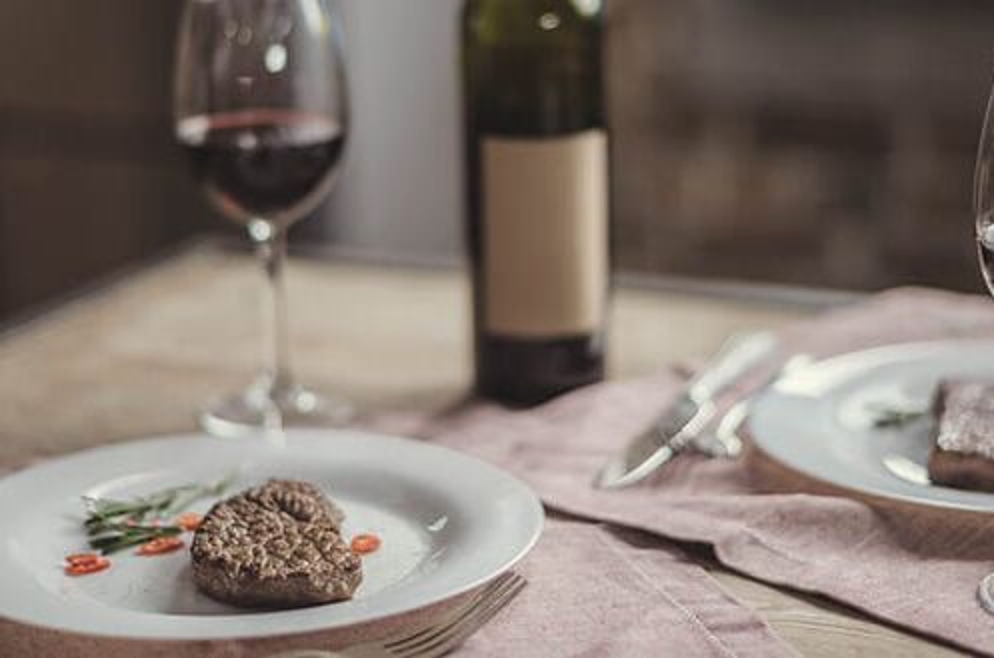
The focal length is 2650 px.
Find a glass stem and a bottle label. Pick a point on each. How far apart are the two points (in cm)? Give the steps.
Glass stem: pixel (275, 311), depth ≈ 153.6 cm
Bottle label: pixel (545, 235), depth ≈ 148.5 cm
Offset across the image ≈ 16.1 cm
Depth offset = 153.6 − 148.5 = 5.1 cm
Total distance = √(offset across the image² + depth offset²) = √(16.1² + 5.1²) = 16.9 cm
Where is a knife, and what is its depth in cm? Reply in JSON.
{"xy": [687, 413], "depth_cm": 143.5}
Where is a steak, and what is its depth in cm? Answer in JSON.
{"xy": [275, 549], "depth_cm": 117.6}
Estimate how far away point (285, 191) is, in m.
1.464
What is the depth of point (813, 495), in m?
1.305
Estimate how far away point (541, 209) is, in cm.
148.0
